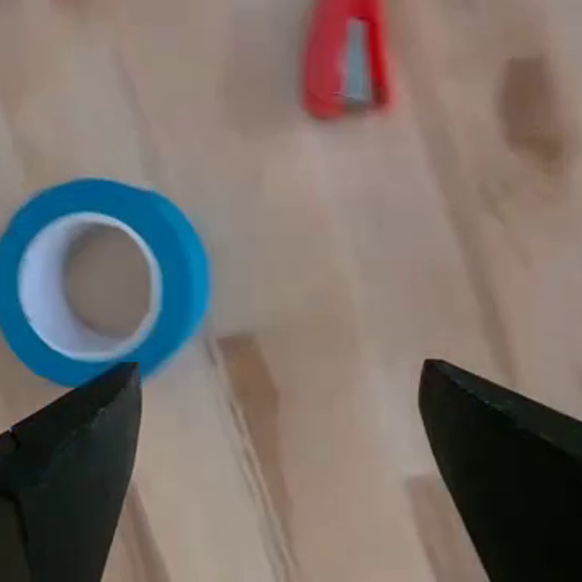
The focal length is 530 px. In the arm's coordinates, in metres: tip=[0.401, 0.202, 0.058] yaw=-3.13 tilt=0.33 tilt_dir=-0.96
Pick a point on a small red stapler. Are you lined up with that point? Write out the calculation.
Small red stapler: pixel (343, 73)
Where the gripper would land: (305, 331)
Error right in the image: about 0.011 m
Error up in the image: about 0.075 m
Image right, in the arm's axes = (cos(yaw), sin(yaw)) = (cos(-3.13), sin(-3.13)) = (-1.000, -0.012)
Image up, in the arm's axes = (-sin(yaw), cos(yaw)) = (0.012, -1.000)
Move = error right * image right + error up * image up = 0.011 * (-1.000, -0.012) + 0.075 * (0.012, -1.000) = (-0.010, -0.075) m
Target = tip + move = (0.401, 0.202) + (-0.010, -0.075) = (0.391, 0.127) m
Distance to move = sqrt((-0.010)^2 + (-0.075)^2) = 0.076 m
Lined up (within 0.02 m)? 0.076 >= 0.02, so no
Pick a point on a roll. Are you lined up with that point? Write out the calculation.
Roll: pixel (102, 282)
Where the gripper would land: (305, 331)
Error right in the image: about -0.068 m
Error up in the image: about 0.015 m
Image right, in the arm's axes = (cos(yaw), sin(yaw)) = (cos(-3.13), sin(-3.13)) = (-1.000, -0.012)
Image up, in the arm's axes = (-sin(yaw), cos(yaw)) = (0.012, -1.000)
Move = error right * image right + error up * image up = -0.068 * (-1.000, -0.012) + 0.015 * (0.012, -1.000) = (0.068, -0.014) m
Target = tip + move = (0.401, 0.202) + (0.068, -0.014) = (0.469, 0.188) m
Distance to move = sqrt(0.068^2 + (-0.014)^2) = 0.069 m
Lined up (within 0.02 m)? 0.069 >= 0.02, so no
